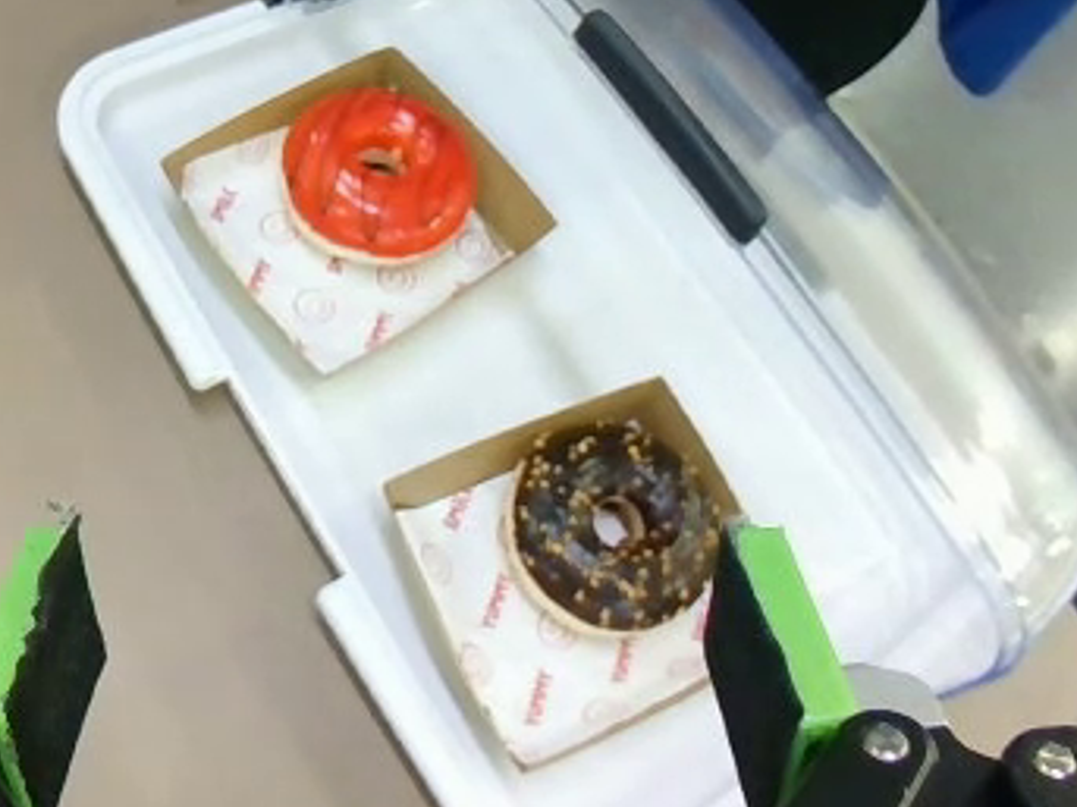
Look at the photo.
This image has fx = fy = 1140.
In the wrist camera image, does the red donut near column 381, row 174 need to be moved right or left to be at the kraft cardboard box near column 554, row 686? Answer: right
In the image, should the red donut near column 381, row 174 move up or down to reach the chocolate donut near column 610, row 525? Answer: down
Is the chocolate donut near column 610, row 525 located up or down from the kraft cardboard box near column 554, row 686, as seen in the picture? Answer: up
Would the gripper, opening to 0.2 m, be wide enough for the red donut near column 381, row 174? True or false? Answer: true
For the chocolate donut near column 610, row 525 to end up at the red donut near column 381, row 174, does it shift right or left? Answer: left
